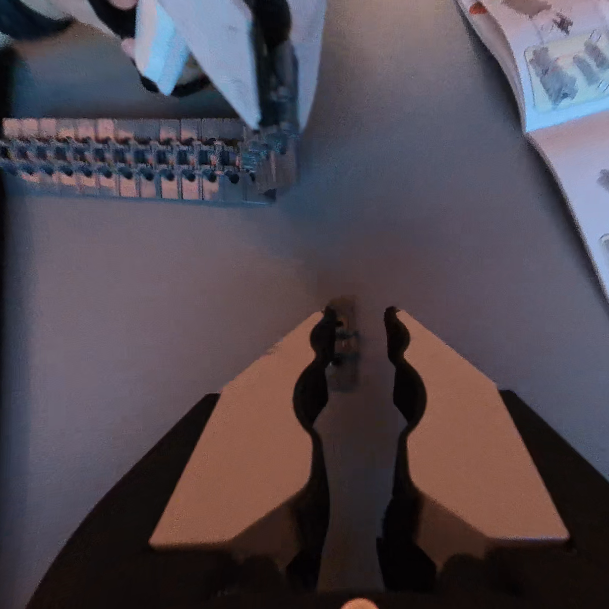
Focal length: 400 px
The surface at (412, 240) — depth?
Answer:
Close to 18.3 cm.
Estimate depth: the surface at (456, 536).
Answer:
Maybe 5.9 cm.
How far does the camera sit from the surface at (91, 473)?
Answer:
About 17.8 cm from the camera.
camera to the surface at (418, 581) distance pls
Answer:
Around 12.6 cm.
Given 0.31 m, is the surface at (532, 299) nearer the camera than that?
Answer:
yes
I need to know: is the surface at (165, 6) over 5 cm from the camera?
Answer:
yes
